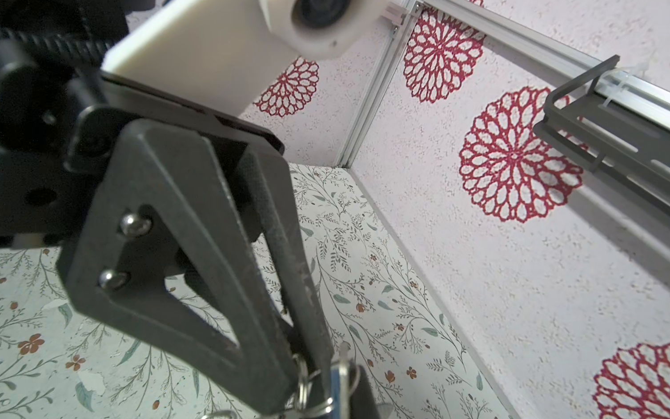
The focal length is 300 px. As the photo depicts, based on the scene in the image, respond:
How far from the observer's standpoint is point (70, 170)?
0.081 metres

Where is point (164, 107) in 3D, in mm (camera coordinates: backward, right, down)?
(-92, -52, -29)

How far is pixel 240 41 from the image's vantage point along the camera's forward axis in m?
0.098

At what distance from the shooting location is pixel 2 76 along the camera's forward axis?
7.0 centimetres

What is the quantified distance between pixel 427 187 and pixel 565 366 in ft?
1.226

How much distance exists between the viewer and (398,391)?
16.34 inches

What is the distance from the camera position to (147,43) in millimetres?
88

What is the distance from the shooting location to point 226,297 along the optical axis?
0.081m

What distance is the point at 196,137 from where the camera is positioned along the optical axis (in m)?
0.090

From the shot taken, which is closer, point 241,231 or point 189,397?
point 241,231

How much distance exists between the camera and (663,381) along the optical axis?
35.5cm

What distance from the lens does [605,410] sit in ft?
1.316

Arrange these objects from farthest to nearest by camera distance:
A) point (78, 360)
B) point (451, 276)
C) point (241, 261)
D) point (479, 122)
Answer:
point (451, 276), point (479, 122), point (78, 360), point (241, 261)

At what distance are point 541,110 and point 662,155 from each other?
17.9cm

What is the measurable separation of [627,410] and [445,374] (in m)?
0.228

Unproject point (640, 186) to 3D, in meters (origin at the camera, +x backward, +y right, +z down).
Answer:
(-0.310, 0.327, -0.023)

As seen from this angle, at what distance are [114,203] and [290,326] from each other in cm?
6.0

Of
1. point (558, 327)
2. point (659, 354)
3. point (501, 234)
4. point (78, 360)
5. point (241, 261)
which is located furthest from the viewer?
point (501, 234)

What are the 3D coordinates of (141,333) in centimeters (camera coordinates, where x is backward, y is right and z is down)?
(-9.0, -5.8, 3.5)

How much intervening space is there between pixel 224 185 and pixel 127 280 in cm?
4.3

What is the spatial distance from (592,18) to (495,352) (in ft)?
1.683

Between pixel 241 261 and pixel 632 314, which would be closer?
pixel 241 261

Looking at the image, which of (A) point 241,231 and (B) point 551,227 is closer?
(A) point 241,231
